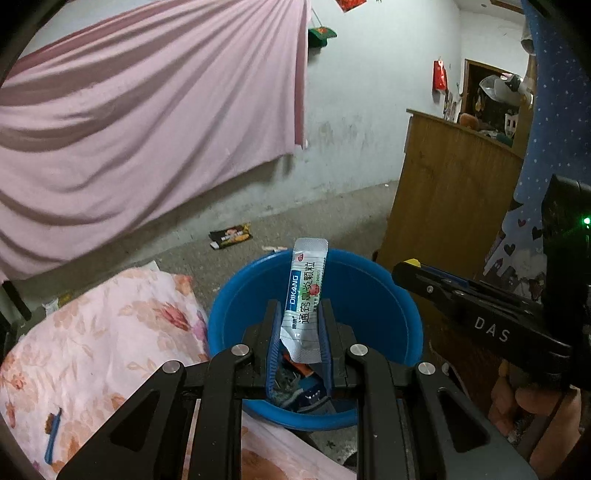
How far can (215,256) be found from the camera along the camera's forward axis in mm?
1038

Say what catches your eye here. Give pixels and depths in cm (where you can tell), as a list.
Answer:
- floral bedsheet (92, 332)
- blue basin (369, 295): 33.4 cm

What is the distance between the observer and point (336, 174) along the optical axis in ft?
4.946

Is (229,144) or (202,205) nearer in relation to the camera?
(229,144)

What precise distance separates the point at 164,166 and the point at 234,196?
43.8cm

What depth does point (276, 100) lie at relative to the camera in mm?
888

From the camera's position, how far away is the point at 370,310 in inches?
13.08

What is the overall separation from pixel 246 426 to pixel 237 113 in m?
1.020

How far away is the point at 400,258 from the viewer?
0.778 meters

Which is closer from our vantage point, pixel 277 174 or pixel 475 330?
pixel 475 330

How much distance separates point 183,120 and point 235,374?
95.7cm

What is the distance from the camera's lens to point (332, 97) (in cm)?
112.6

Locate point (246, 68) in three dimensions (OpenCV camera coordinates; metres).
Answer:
(-0.212, -0.770, 0.724)

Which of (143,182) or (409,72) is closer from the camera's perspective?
(143,182)

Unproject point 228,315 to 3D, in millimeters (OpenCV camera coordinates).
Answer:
(-88, 87, 277)

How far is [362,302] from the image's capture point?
345 millimetres

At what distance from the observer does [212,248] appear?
107.8 cm

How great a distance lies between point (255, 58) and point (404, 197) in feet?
2.778
